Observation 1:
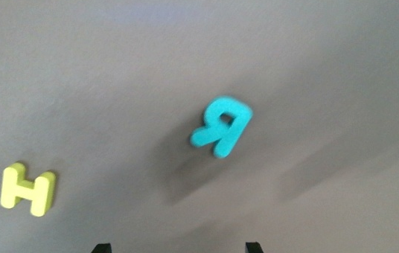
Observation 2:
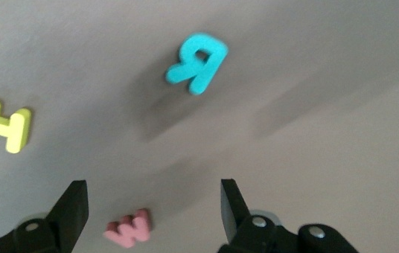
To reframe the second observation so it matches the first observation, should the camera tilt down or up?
up
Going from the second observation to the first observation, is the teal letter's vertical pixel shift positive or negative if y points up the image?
negative
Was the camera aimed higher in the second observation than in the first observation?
no
